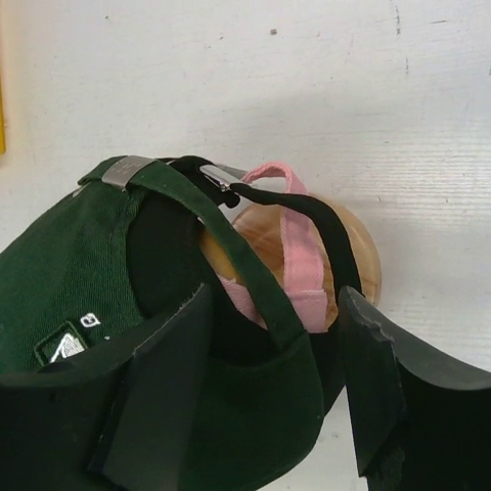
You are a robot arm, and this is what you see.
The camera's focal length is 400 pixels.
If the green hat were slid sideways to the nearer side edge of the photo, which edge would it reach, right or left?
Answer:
left
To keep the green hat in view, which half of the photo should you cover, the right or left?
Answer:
right
